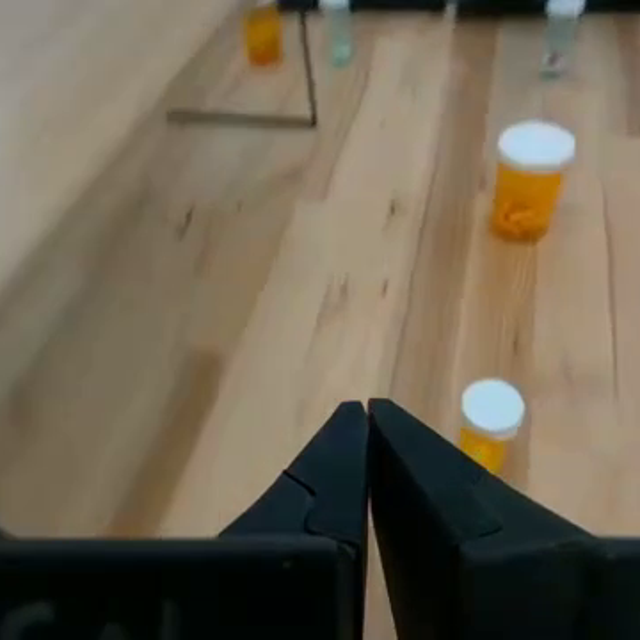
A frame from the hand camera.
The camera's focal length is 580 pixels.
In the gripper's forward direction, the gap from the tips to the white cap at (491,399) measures 13 cm.
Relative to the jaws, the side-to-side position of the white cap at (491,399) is 7 cm right.
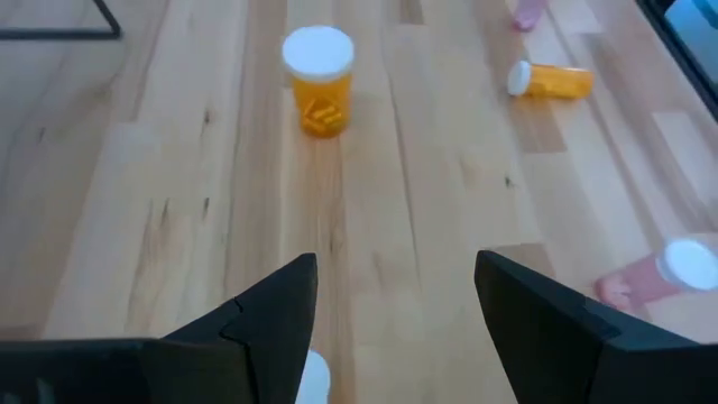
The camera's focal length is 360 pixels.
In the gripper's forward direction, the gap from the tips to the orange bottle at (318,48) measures 15 cm.
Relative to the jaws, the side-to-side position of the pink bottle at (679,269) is 15 cm right.
